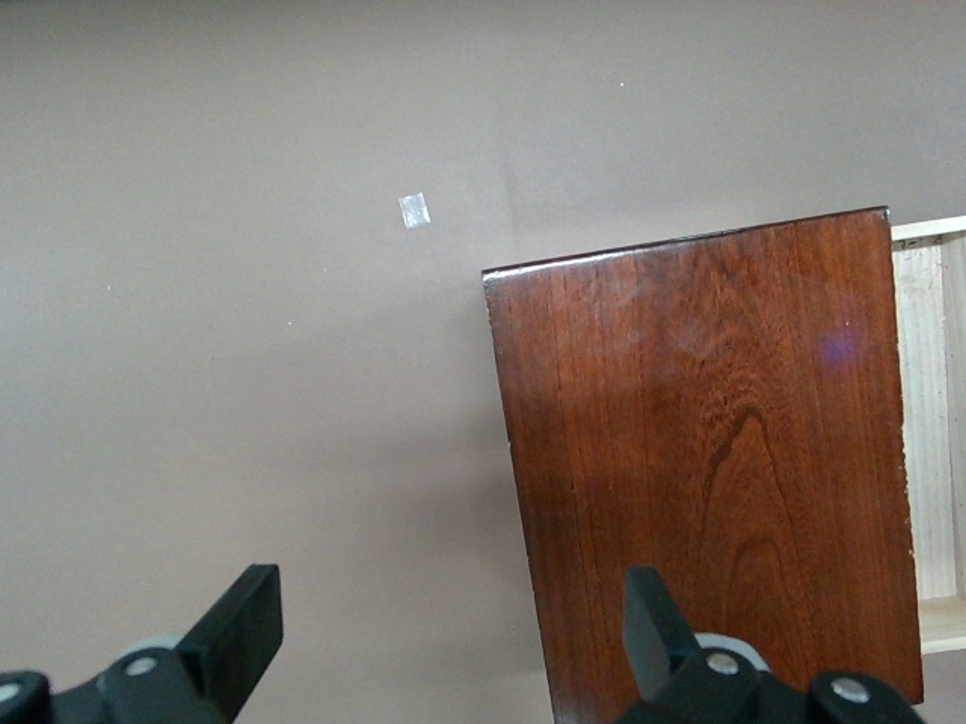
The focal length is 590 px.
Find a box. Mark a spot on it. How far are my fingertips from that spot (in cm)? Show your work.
Where the fingertips would meet: at (451, 589), depth ≈ 16.4 cm
Box: at (710, 454), depth ≈ 37.9 cm
Forward = object depth - fingertip depth = 37.9 - 16.4 = 21.5 cm
Right of the fingertips ≈ 15.5 cm
Down from the fingertips ≈ -0.6 cm
Straight-line distance = sqrt(forward^2 + right^2 + down^2) = sqrt(21.5^2 + 15.5^2 + (-0.6)^2) = 26.5 cm
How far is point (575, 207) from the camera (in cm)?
56.4
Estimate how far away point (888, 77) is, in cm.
54.5
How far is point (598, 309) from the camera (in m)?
0.368
